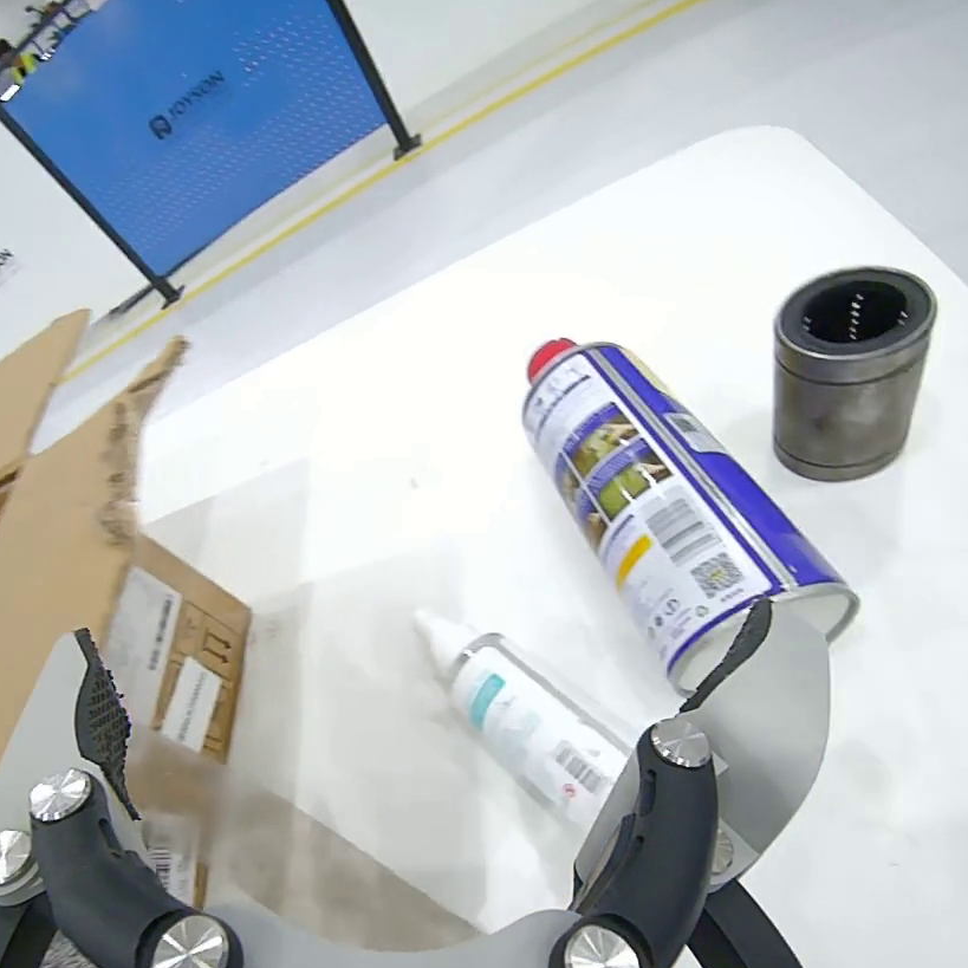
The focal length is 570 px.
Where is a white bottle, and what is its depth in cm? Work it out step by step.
Position in the image: (519, 707)
Edges: (484, 745), (539, 672)
Span in the image = sqrt((539 - 484)**2 + (745 - 672)**2) = 91 px
Actual span ~ 3.7 cm
Depth = focal length * actual span / span in the image = 570 * 3.7 / 91 = 23.2 cm
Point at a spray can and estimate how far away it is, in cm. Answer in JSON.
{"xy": [681, 500], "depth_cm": 20.2}
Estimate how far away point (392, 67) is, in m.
2.26
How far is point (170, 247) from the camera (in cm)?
280.4
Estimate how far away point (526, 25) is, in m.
2.15
